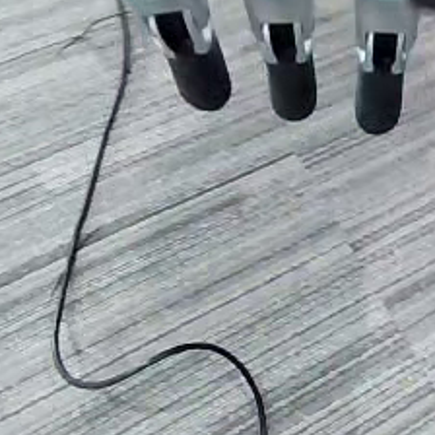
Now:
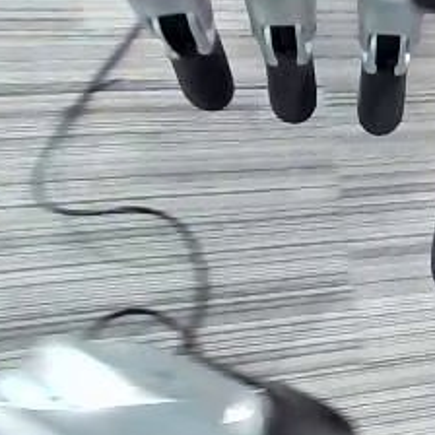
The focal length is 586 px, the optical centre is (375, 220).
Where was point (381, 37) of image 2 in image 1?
on the gripper
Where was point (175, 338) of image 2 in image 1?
out of view
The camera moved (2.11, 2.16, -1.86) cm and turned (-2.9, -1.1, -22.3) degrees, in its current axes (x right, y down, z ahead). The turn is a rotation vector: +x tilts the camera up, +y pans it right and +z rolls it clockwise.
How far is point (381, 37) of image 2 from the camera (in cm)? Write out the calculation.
In image 1: it moves with the camera, so can't triangulate
Estimated depth: about 14.8 cm
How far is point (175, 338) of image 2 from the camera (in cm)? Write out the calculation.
In image 1: out of view, so can't triangulate
Estimated depth: about 55.2 cm
